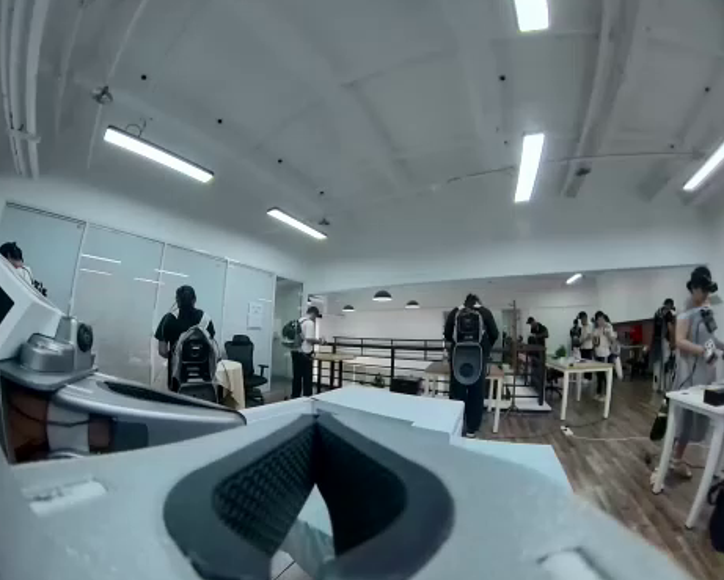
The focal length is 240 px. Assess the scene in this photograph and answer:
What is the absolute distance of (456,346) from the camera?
258.2cm

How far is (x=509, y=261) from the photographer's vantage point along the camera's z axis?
3896 millimetres

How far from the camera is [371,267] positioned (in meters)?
4.974

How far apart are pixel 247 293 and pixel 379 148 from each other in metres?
3.222

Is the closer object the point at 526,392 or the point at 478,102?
the point at 478,102

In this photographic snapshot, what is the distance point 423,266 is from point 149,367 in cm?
477.9

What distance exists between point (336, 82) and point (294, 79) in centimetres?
45.5

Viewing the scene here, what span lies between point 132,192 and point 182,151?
0.930 metres

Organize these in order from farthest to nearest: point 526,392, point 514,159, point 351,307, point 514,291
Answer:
point 351,307, point 514,291, point 526,392, point 514,159

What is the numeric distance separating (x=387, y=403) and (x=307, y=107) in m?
3.078

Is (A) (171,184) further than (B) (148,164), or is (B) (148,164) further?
(A) (171,184)

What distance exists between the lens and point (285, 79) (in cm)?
195.9

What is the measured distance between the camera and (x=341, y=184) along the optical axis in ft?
12.725

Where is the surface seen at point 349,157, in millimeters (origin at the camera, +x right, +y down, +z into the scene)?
(-137, -1956, 3276)

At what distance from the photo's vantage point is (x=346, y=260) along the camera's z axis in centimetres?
513.2

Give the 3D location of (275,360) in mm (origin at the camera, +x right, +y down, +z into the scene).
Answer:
(-1712, 1439, 4439)

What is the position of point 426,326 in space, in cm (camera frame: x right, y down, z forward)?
(143.3, 79.0, 524.3)

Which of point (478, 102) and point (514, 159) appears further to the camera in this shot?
point (514, 159)

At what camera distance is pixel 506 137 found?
9.072 feet

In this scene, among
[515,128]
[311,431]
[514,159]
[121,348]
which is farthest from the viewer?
[514,159]

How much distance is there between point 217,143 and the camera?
257.6 centimetres

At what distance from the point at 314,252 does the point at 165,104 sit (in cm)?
409.0

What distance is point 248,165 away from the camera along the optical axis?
10.201ft
